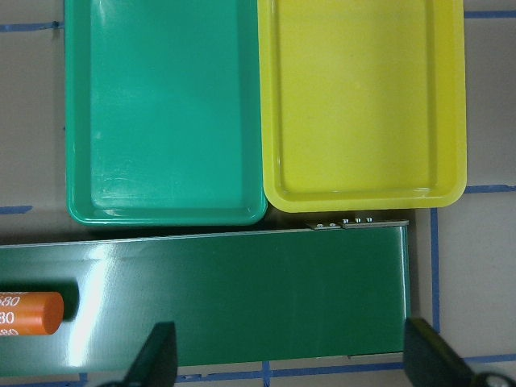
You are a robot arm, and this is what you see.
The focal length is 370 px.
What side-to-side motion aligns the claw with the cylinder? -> 0.262 m left or so.
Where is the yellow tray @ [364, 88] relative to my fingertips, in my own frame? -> Move the gripper 0.130 m right, 0.169 m up and 0.362 m forward.
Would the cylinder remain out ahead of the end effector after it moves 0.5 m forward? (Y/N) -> N
